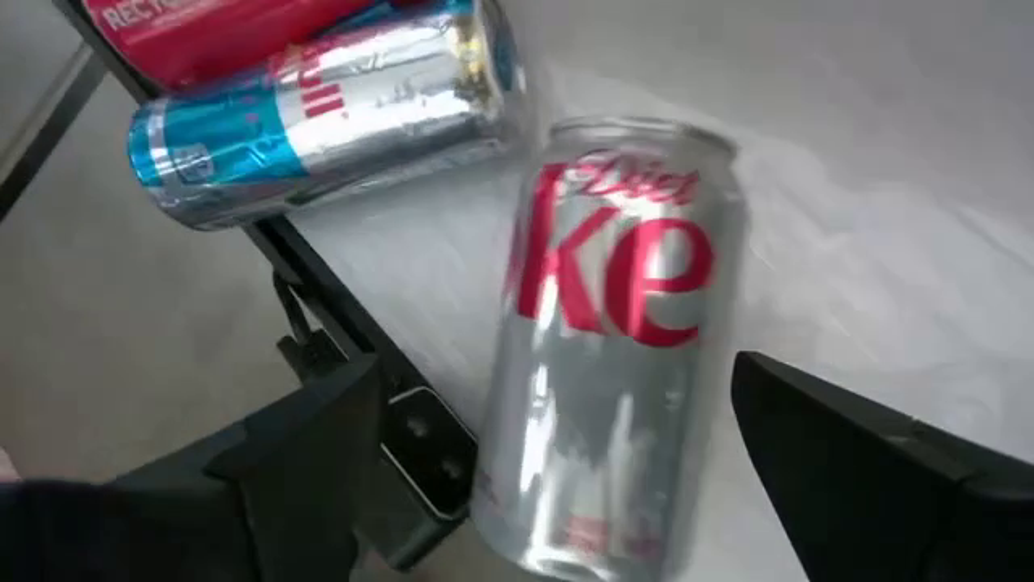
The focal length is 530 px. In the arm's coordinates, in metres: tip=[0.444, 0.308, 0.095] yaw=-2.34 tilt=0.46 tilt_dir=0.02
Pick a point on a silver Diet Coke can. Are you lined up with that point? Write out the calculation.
Silver Diet Coke can: pixel (622, 338)
Spot straight below the gripper: (587, 359)
Offset right in the picture ≈ 0.008 m
Offset up in the picture ≈ 0.006 m
Picture right, in the arm's axes = (cos(yaw), sin(yaw)) = (cos(-2.34), sin(-2.34)) = (-0.696, -0.718)
Picture up, in the arm's axes = (-sin(yaw), cos(yaw)) = (0.718, -0.696)
Move = offset right × picture right + offset up × picture up = 0.008 × (-0.696, -0.718) + 0.006 × (0.718, -0.696) = (-0.001, -0.010) m
Target = tip + move = (0.444, 0.308) + (-0.001, -0.010) = (0.443, 0.298) m
Length of the move = √((-0.001)² + (-0.010)²) = 0.010 m
Lined up (within 0.02 m)? 0.010 < 0.02, so yes
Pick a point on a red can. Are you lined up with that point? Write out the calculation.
Red can: pixel (226, 33)
Spot straight below the gripper: (587, 359)
Offset right in the picture ≈ -0.124 m
Offset up in the picture ≈ 0.100 m
Picture right, in the arm's axes = (cos(yaw), sin(yaw)) = (cos(-2.34), sin(-2.34)) = (-0.696, -0.718)
Picture up, in the arm's axes = (-sin(yaw), cos(yaw)) = (0.718, -0.696)
Move = offset right × picture right + offset up × picture up = -0.124 × (-0.696, -0.718) + 0.100 × (0.718, -0.696) = (0.158, 0.019) m
Target = tip + move = (0.444, 0.308) + (0.158, 0.019) = (0.602, 0.327) m
Length of the move = √(0.158² + 0.019²) = 0.159 m
Lined up (within 0.02 m)? 0.159 ≥ 0.02, so no
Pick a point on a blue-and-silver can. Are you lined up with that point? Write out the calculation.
Blue-and-silver can: pixel (323, 105)
Spot straight below the gripper: (587, 359)
Offset right in the picture ≈ -0.087 m
Offset up in the picture ≈ 0.074 m
Picture right, in the arm's axes = (cos(yaw), sin(yaw)) = (cos(-2.34), sin(-2.34)) = (-0.696, -0.718)
Picture up, in the arm's axes = (-sin(yaw), cos(yaw)) = (0.718, -0.696)
Move = offset right × picture right + offset up × picture up = -0.087 × (-0.696, -0.718) + 0.074 × (0.718, -0.696) = (0.114, 0.011) m
Target = tip + move = (0.444, 0.308) + (0.114, 0.011) = (0.558, 0.319) m
Length of the move = √(0.114² + 0.011²) = 0.115 m
Lined up (within 0.02 m)? 0.115 ≥ 0.02, so no
